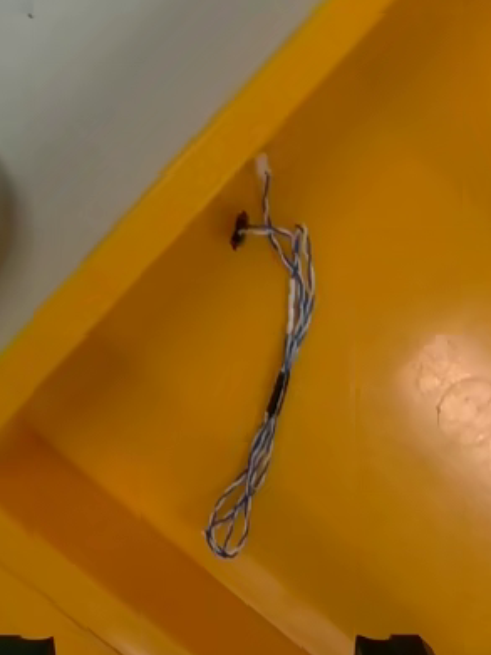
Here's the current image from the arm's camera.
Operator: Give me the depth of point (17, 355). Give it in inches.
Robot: Approx. 8.0 in.
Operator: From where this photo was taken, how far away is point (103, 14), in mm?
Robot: Approx. 251 mm.
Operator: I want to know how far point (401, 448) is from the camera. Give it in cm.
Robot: Approx. 30.0 cm.
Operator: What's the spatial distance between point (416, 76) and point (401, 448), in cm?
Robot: Approx. 15.9 cm.
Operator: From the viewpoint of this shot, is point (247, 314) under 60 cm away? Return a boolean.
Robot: True
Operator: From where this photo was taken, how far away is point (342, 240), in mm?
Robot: Approx. 280 mm.
